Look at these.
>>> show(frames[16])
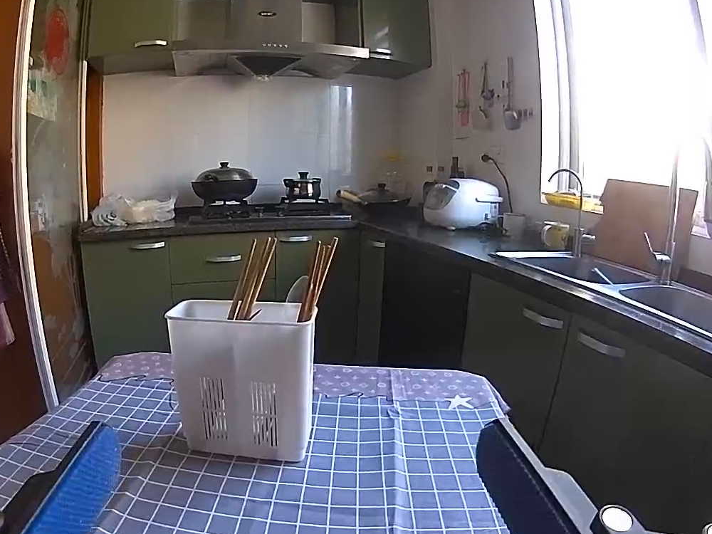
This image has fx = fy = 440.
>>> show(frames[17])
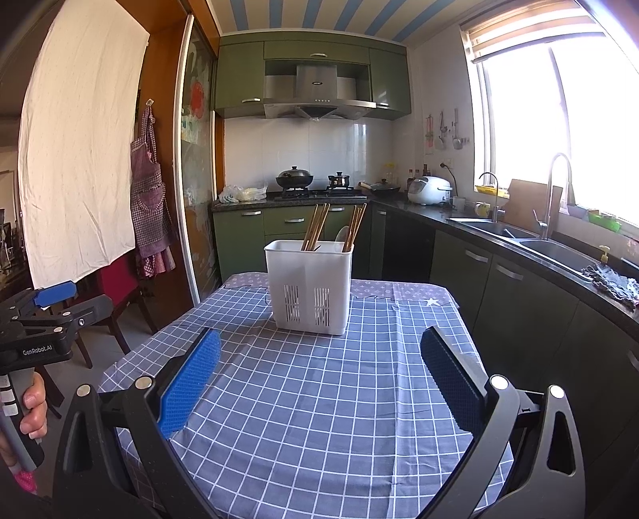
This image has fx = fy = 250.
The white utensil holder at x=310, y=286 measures 139 millimetres across.
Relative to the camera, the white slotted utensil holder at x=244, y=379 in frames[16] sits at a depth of 419 millimetres.
